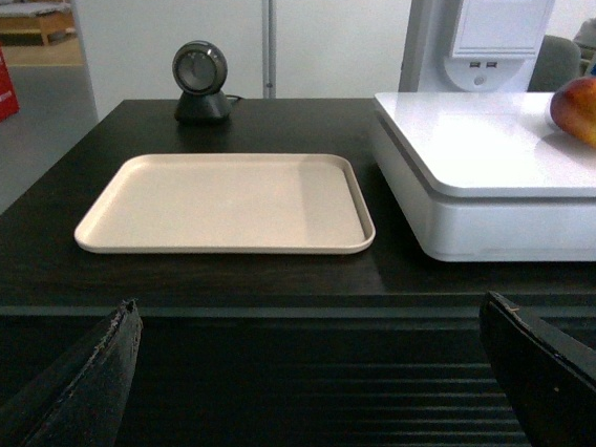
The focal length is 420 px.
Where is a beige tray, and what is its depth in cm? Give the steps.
Pixel: (189, 203)
Endpoints: (93, 204), (364, 204)
Span in pixels = 364 - 93 = 271 px
Actual span: about 30.2 cm
Depth = focal length * actual span / span in pixels = 420 * 30.2 / 271 = 46.8 cm
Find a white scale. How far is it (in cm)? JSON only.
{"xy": [468, 213], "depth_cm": 34.7}
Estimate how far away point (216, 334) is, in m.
0.374
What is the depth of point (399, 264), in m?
0.392
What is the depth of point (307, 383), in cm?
39.4
